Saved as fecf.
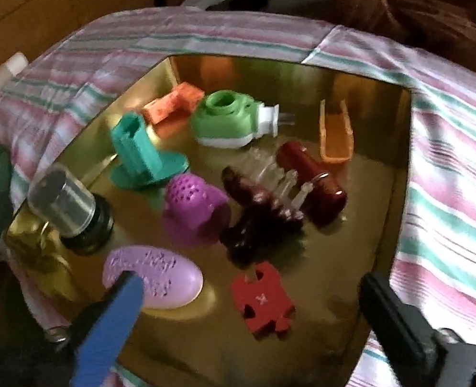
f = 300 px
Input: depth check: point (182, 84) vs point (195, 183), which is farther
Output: point (182, 84)
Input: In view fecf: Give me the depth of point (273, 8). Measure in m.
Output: roughly 0.906 m
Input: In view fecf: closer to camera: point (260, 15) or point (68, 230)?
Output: point (68, 230)
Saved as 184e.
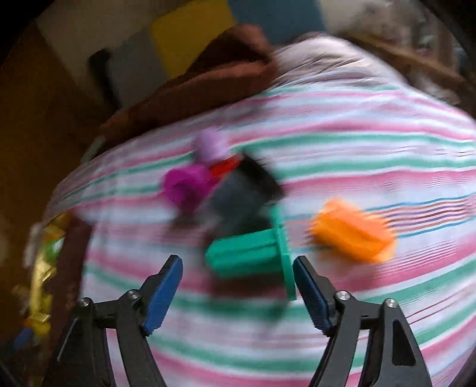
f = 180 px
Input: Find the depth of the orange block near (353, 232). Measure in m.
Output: roughly 0.117 m
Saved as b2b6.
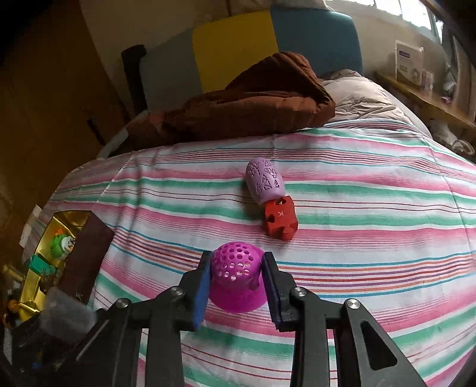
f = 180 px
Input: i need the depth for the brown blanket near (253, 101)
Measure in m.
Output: roughly 0.275 m
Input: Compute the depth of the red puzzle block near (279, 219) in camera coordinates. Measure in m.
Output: roughly 0.186 m
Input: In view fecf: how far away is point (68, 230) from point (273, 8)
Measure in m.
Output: roughly 1.023 m
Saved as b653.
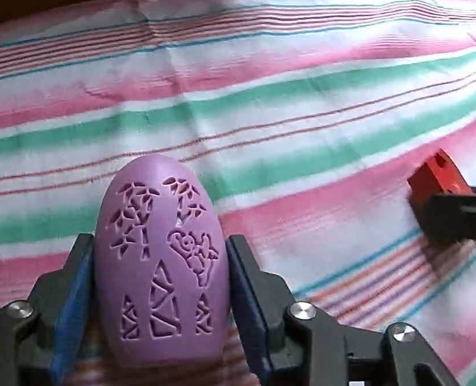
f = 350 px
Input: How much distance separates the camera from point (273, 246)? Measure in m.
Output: roughly 0.141 m
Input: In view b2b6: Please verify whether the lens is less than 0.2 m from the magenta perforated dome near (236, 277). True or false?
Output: true
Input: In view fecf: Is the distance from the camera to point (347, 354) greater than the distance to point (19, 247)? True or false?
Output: false
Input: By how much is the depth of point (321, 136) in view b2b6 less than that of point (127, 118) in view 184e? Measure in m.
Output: 0.092 m
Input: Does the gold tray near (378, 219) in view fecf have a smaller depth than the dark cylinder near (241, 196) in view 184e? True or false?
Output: false
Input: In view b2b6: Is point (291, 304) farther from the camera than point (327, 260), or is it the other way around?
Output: point (327, 260)
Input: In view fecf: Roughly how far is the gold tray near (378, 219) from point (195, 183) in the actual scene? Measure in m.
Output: roughly 0.137 m
